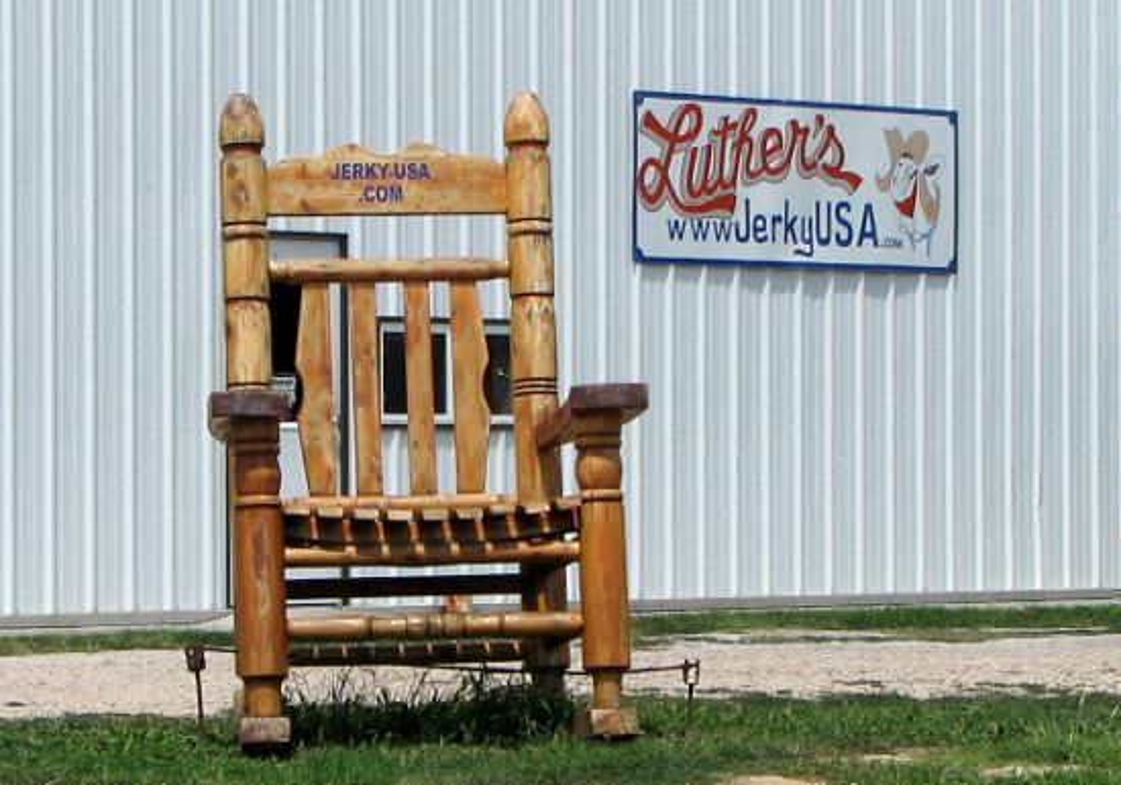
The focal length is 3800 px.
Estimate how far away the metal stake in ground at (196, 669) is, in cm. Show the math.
Endpoints: (194, 643), (199, 734)
Real span ≈ 24.0 cm
Span in the image = √((199 − 194)² + (734 − 643)²) = 91 px
Depth = focal length × real span ÷ span in the image = 3800 × 24.0 ÷ 91 = 1002.2 cm
